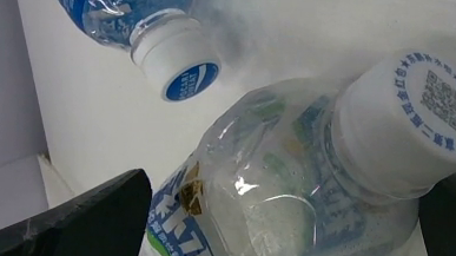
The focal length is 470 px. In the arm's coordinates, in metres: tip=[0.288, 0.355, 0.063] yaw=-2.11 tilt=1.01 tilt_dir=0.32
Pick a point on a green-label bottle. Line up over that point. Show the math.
Green-label bottle: at (262, 244)
Spot straight below the gripper: (282, 176)
Gap right in the image: about 0.024 m (measured in the arm's xy plane; from this camera angle, the point appears left of the landing spot)
Gap up in the image: about -0.004 m
Image right, in the arm's axes = (cos(yaw), sin(yaw)) = (cos(-2.11), sin(-2.11)) = (-0.513, -0.858)
Image up, in the arm's axes = (-sin(yaw), cos(yaw)) = (0.858, -0.513)
Move = gap right * image right + gap up * image up = 0.024 * (-0.513, -0.858) + (-0.004) * (0.858, -0.513) = (-0.016, -0.019) m
Target = tip + move = (0.288, 0.355) + (-0.016, -0.019) = (0.272, 0.336) m
Distance to move = sqrt((-0.016)^2 + (-0.019)^2) = 0.025 m
Lined up to begin with (within 0.02 m)? 0.025 >= 0.02, so no
